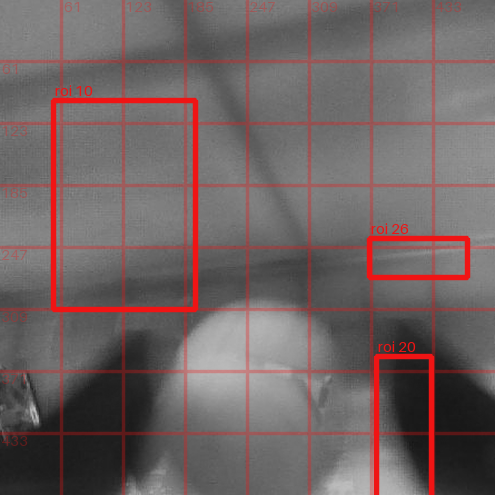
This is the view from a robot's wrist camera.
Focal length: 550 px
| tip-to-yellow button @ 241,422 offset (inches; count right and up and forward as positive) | -0.2, -0.2, -0.5 |
